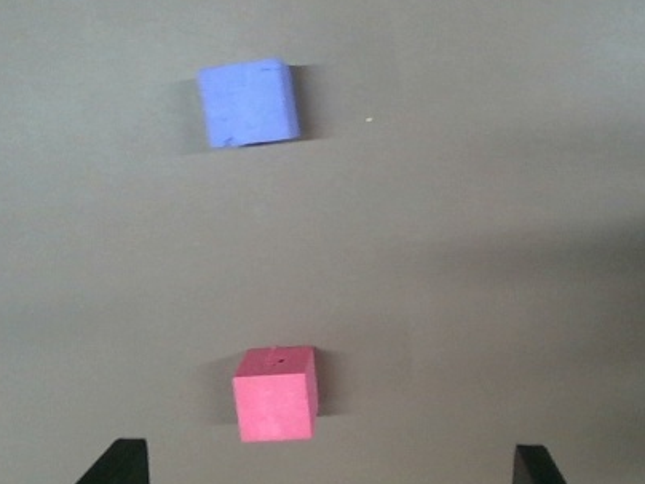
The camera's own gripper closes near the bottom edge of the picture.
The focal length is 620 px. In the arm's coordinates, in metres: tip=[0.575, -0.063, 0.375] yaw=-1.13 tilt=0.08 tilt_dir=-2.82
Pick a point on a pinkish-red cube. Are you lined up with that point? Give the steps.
Pinkish-red cube: pixel (276, 393)
Going straight down, the gripper lands at: (363, 242)
Gap right in the picture ≈ -0.072 m
Gap up in the picture ≈ -0.115 m
Picture right, in the arm's axes = (cos(yaw), sin(yaw)) = (cos(-1.13), sin(-1.13)) = (0.427, -0.904)
Picture up, in the arm's axes = (-sin(yaw), cos(yaw)) = (0.904, 0.427)
Move = gap right × picture right + gap up × picture up = -0.072 × (0.427, -0.904) + (-0.115) × (0.904, 0.427) = (-0.135, 0.016) m
Target = tip + move = (0.575, -0.063) + (-0.135, 0.016) = (0.440, -0.047) m
Length of the move = √((-0.135)² + 0.016²) = 0.136 m
Lined up (within 0.02 m)? 0.136 ≥ 0.02, so no
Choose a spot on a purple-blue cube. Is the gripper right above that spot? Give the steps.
Purple-blue cube: pixel (246, 104)
Going straight down, the gripper lands at: (363, 242)
Gap right in the picture ≈ -0.083 m
Gap up in the picture ≈ 0.115 m
Picture right, in the arm's axes = (cos(yaw), sin(yaw)) = (cos(-1.13), sin(-1.13)) = (0.427, -0.904)
Picture up, in the arm's axes = (-sin(yaw), cos(yaw)) = (0.904, 0.427)
Move = gap right × picture right + gap up × picture up = -0.083 × (0.427, -0.904) + 0.115 × (0.904, 0.427) = (0.069, 0.124) m
Target = tip + move = (0.575, -0.063) + (0.069, 0.124) = (0.644, 0.061) m
Length of the move = √(0.069² + 0.124²) = 0.142 m
Lined up (within 0.02 m)? 0.142 ≥ 0.02, so no
